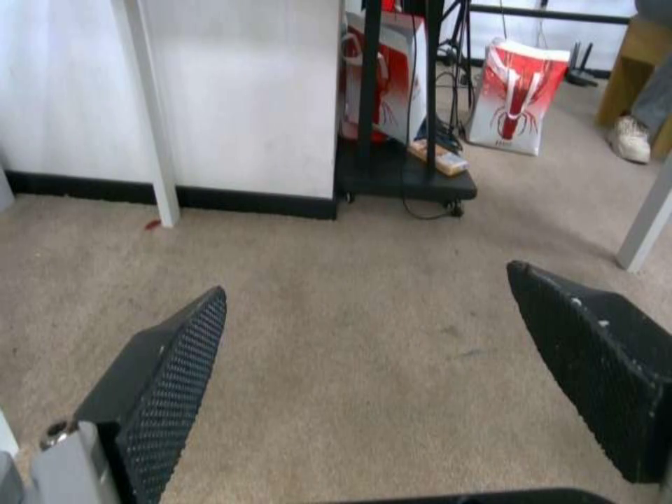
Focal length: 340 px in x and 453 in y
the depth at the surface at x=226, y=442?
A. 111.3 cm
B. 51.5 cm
B. 51.5 cm
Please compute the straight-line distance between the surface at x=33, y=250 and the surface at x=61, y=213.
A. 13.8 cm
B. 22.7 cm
A. 13.8 cm
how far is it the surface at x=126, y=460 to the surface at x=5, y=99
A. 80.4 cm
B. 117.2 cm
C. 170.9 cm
B. 117.2 cm
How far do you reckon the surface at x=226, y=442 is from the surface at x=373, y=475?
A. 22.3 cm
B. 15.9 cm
A. 22.3 cm
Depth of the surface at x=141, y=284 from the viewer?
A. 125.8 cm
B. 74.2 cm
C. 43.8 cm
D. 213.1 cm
B. 74.2 cm
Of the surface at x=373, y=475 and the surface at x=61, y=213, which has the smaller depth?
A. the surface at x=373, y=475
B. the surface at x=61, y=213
A. the surface at x=373, y=475
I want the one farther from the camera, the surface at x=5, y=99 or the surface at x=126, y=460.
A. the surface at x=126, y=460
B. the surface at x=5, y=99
B. the surface at x=5, y=99
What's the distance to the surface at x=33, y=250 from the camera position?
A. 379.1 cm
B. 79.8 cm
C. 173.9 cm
B. 79.8 cm
